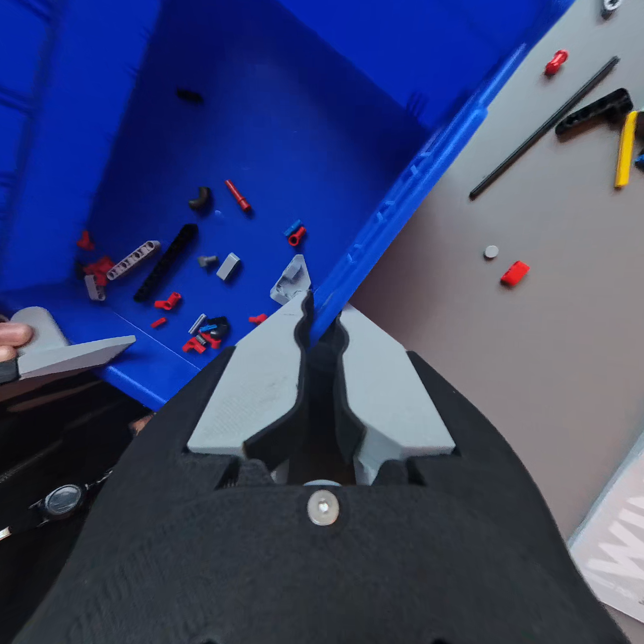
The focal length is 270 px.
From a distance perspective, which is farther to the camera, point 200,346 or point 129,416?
point 129,416

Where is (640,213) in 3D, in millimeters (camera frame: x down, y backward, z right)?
(-65, -161, 189)

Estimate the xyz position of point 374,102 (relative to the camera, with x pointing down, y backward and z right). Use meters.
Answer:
(-0.144, -0.177, 0.034)

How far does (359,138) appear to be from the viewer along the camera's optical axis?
0.603ft

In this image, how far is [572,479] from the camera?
0.191 meters

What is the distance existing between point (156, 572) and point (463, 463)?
0.201 ft

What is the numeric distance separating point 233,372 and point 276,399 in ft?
0.061

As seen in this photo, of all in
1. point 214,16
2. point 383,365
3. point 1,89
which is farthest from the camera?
point 214,16

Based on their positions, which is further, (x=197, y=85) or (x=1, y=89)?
(x=197, y=85)

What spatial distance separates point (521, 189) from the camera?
0.570ft

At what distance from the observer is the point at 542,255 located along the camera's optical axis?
176 millimetres

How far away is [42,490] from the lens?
219mm

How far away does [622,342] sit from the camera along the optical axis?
172 mm

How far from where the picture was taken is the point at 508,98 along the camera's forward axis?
0.168m

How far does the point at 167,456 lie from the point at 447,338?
0.188m

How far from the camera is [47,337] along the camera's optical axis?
192 mm

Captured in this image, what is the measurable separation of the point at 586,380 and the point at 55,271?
16.12 inches
